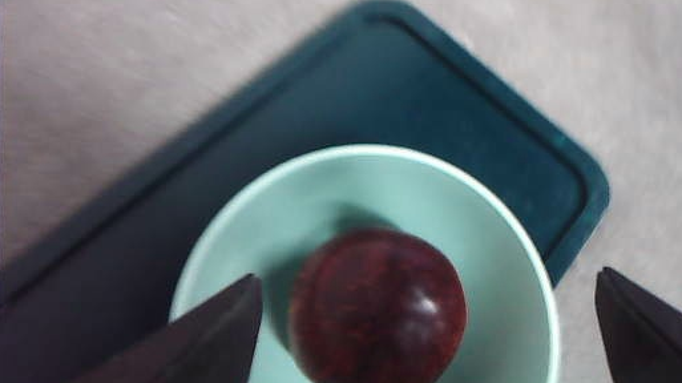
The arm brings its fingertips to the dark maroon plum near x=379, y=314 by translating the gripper two centimetres left, five centimetres down and six centimetres forward.
